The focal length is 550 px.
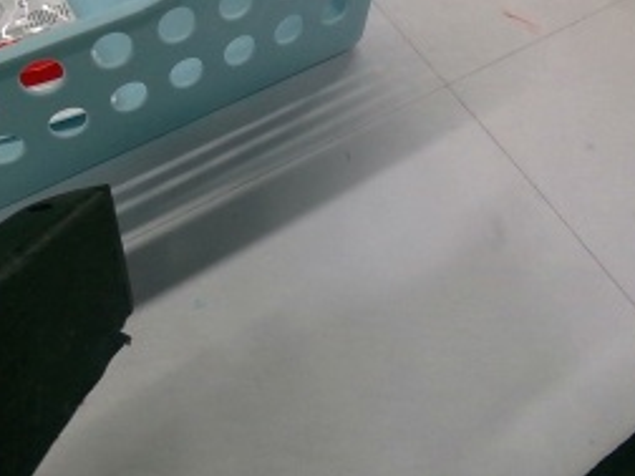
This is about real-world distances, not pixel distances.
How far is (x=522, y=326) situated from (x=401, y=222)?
0.04m

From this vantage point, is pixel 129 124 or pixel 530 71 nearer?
pixel 129 124

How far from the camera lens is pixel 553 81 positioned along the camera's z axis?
6.86 inches

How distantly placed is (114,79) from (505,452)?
125mm

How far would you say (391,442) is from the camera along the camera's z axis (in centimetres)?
12.3

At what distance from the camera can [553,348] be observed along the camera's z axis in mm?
134

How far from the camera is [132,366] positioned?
0.13 metres

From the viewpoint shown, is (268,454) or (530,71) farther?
(530,71)

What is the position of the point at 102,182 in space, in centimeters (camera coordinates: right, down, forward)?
(-5.6, -1.4, 14.8)

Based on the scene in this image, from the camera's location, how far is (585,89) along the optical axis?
0.17 meters

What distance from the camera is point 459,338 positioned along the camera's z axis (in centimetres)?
13.4

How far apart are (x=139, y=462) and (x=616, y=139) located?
16.1 centimetres

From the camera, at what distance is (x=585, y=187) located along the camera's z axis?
15.7cm

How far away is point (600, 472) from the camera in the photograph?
121 millimetres

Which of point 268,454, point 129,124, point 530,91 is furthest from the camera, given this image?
point 530,91

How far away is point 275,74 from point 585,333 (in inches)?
4.43

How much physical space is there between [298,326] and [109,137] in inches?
2.70

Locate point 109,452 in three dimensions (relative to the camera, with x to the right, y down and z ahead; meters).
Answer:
(-0.045, 0.046, 0.120)

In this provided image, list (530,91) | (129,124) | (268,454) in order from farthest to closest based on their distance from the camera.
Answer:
(530,91)
(129,124)
(268,454)

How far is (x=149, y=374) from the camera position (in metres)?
0.13

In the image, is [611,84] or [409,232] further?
[611,84]

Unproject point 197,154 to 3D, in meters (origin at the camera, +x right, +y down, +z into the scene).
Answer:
(-0.033, -0.023, 0.154)
